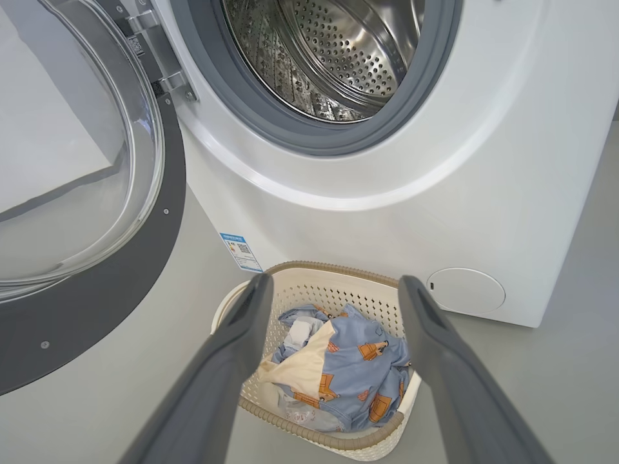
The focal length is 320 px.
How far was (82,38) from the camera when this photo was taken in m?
0.34

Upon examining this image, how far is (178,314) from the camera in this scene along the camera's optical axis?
68.9 cm

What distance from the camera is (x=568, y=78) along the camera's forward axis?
9.17 inches

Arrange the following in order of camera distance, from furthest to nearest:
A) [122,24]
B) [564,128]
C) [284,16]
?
[284,16] > [122,24] > [564,128]

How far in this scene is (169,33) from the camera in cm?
39.5

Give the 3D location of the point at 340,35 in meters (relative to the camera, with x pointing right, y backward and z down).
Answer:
(0.056, -0.580, -0.360)

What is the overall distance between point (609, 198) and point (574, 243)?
0.563 feet

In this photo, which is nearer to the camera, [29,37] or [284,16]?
[29,37]

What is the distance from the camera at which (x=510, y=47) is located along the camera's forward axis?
249 millimetres

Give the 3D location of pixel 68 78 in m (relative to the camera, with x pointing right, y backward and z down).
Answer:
(-0.256, -0.343, -0.163)

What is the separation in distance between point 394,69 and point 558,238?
0.42 meters

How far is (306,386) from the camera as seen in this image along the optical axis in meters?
0.40

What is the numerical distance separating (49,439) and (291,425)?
48.3 centimetres

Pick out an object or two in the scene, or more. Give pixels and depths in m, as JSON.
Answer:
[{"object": "clothes", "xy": [358, 367], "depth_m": 0.411}, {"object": "small cream-white perforated plastic basket", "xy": [331, 298], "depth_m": 0.521}]

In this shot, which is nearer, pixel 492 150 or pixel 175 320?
pixel 492 150

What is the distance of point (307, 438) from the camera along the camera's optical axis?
330 mm

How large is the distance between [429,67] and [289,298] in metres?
0.39

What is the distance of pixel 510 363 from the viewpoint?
431mm
